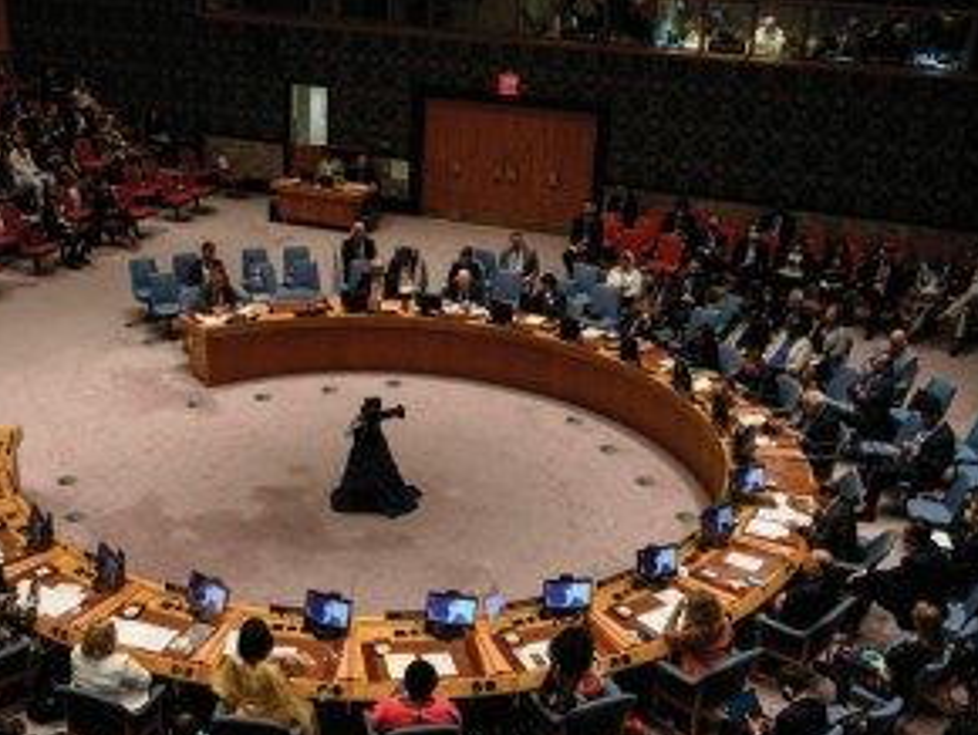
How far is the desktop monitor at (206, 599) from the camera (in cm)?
925.0
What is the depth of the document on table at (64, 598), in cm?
944.5
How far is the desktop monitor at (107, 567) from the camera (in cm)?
953.9
